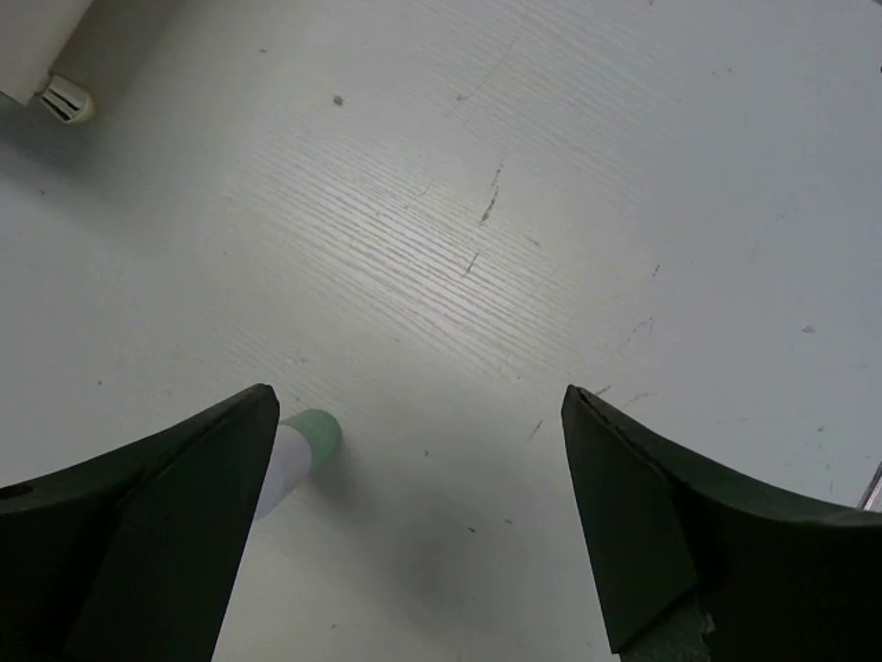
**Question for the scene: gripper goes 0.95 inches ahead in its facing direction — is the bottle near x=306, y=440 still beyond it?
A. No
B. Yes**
B.

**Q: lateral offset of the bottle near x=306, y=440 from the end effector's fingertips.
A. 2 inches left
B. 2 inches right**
A.

